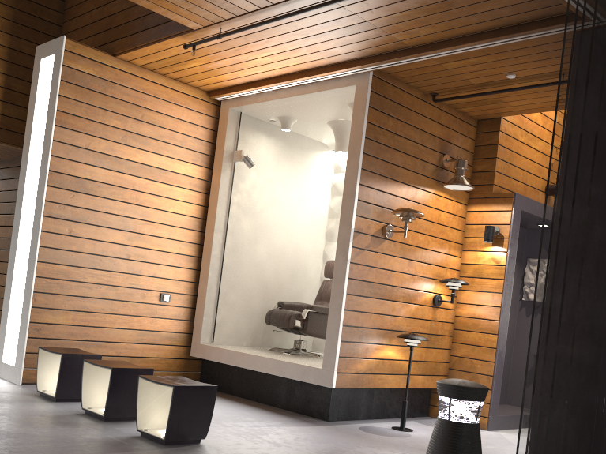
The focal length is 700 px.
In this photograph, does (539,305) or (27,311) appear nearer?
(539,305)

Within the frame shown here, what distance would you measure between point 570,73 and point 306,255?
4.85 meters

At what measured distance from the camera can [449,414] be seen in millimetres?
3501

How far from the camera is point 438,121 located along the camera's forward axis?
6.78m

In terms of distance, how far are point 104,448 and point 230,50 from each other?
11.6 feet

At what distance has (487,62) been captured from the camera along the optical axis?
570 centimetres

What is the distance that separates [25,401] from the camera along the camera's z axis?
206 inches

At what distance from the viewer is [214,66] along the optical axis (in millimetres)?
6584

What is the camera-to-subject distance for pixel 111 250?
21.6 ft

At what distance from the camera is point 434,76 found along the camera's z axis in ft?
20.2

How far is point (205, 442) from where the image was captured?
14.8 ft

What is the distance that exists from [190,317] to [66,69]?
105 inches

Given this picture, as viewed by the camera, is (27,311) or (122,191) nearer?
(27,311)

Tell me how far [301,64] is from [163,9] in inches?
52.9

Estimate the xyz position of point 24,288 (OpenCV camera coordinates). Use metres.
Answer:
(-2.46, 0.54, 6.14)

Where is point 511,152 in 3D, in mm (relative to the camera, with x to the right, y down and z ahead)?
(2124, -749, 7244)

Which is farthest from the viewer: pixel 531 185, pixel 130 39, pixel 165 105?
pixel 531 185

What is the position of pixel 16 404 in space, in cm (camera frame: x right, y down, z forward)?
(-211, 131, 506)

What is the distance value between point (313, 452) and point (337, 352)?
4.20ft

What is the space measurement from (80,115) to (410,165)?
3.01 metres

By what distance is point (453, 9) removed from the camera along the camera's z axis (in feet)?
15.9

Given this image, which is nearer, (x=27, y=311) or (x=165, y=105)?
(x=27, y=311)

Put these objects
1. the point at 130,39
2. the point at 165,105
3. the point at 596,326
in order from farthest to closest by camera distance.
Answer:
the point at 165,105, the point at 130,39, the point at 596,326
